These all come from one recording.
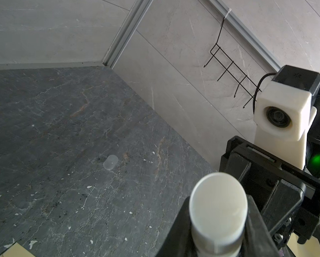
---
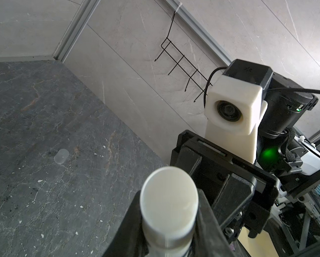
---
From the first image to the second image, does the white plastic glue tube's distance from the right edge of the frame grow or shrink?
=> Grow
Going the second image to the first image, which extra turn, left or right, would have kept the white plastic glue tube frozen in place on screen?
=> Right
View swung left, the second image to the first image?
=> Yes
